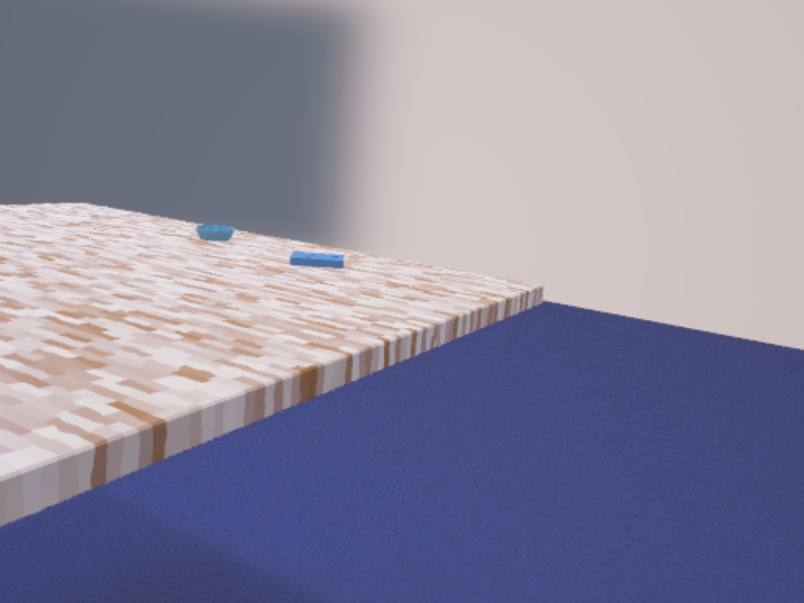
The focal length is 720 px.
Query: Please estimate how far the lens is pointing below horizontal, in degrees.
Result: approximately 12 degrees
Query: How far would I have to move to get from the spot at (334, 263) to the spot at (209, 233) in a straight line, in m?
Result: approximately 0.29 meters
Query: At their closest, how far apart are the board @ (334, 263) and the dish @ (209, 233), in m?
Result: approximately 0.18 meters
